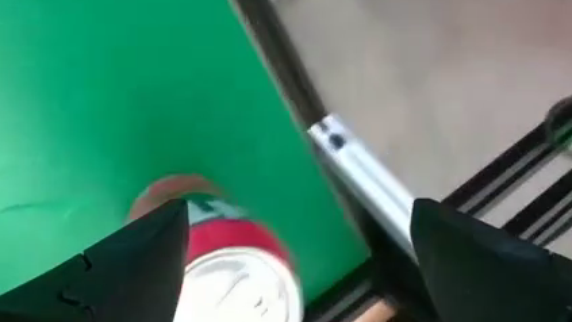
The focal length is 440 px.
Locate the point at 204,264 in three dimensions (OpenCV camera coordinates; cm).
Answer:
(-3.2, 4.1, 17.3)

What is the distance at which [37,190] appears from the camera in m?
0.260

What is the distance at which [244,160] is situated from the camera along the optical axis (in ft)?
1.040

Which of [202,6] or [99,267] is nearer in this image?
[99,267]

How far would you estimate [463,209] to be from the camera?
400 millimetres

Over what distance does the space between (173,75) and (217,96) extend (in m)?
0.033

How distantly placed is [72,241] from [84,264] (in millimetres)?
229

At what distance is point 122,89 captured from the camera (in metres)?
0.276

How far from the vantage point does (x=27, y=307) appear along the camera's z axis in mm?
56

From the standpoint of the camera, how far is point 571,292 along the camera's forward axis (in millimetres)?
65

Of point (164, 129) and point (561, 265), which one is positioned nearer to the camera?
point (561, 265)

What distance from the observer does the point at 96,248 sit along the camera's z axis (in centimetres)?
7.6

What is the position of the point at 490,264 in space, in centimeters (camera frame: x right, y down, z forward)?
(3.5, 1.8, 7.9)

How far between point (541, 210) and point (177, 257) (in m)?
0.424

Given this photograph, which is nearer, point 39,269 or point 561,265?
point 561,265

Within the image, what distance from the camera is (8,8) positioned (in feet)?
0.799

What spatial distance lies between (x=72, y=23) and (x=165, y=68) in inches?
2.47
